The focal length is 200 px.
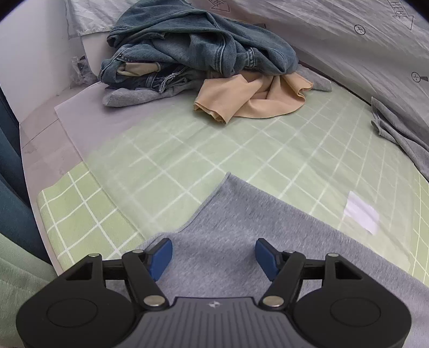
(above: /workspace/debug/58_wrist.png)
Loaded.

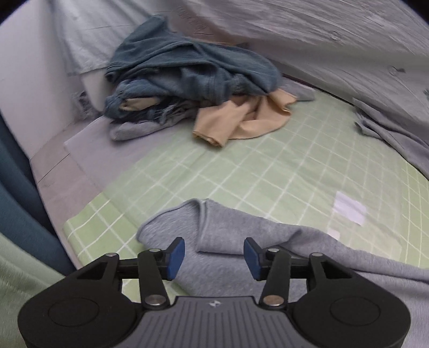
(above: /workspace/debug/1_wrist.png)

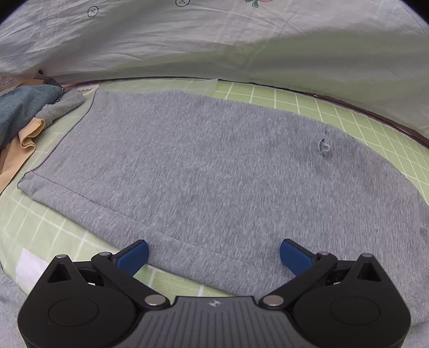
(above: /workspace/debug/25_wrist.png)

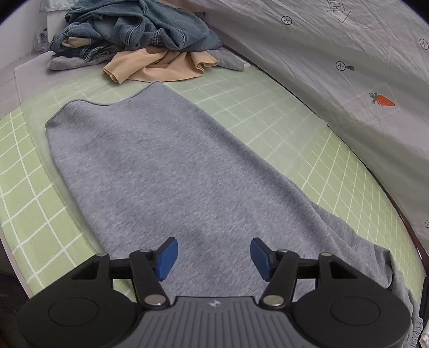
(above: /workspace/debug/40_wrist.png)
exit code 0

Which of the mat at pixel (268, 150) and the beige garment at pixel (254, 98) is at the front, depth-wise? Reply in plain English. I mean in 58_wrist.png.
Of the mat at pixel (268, 150) and the beige garment at pixel (254, 98), the camera is closer to the mat.

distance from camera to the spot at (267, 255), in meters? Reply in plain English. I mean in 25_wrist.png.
In camera coordinates, the spot at (267, 255) has a depth of 0.148 m.

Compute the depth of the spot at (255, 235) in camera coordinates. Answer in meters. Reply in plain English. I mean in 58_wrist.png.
Measured from the camera, the spot at (255, 235) is 0.180 m away.

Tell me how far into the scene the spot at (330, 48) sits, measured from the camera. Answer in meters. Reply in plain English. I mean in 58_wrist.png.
Relative to the camera, the spot at (330, 48) sits at a depth of 0.394 m.

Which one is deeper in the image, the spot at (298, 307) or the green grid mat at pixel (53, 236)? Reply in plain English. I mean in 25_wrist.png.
Comparing the green grid mat at pixel (53, 236) with the spot at (298, 307), the object at greater depth is the green grid mat at pixel (53, 236).

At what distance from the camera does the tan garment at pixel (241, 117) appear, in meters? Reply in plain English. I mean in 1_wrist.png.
From where the picture was taken, the tan garment at pixel (241, 117) is about 0.319 m away.

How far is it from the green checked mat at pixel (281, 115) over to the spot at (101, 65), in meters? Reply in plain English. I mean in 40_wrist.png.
The 3D distance between the green checked mat at pixel (281, 115) and the spot at (101, 65) comes to 0.407 m.

